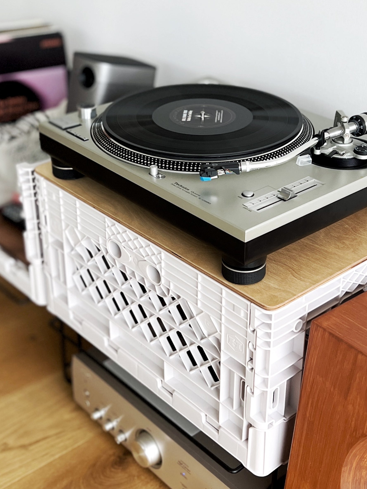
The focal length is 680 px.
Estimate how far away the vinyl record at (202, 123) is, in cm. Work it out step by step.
Opposite edges: (100, 118), (301, 127)
True size ≈ 29.8 cm
Apparent size = sqrt((301 - 100)^2 + (127 - 118)^2) = 201 px
Distance from the camera = focal length * true size / apparent size = 680 * 29.8 / 201 = 100.8 cm
